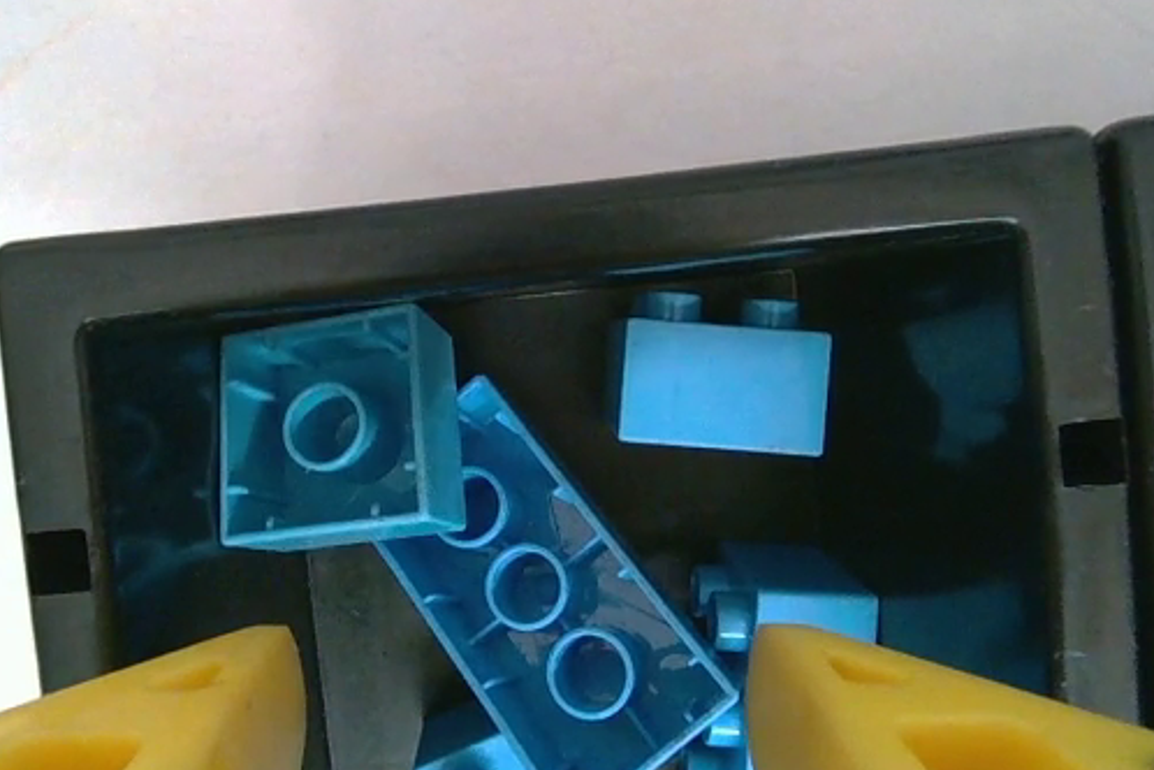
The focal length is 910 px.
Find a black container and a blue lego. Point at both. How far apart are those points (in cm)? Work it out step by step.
Black container: pixel (967, 481), depth ≈ 11.7 cm
Blue lego: pixel (596, 683), depth ≈ 14.0 cm
Gap in the image plane ≈ 5.7 cm
Depth gap = 14.0 - 11.7 = 2.3 cm
Straight-line distance = √(gap in the image plane² + depth gap²) = √(5.7² + 2.3²) = 6.1 cm
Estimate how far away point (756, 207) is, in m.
0.10
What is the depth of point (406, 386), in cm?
12.4
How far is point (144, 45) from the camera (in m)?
0.18
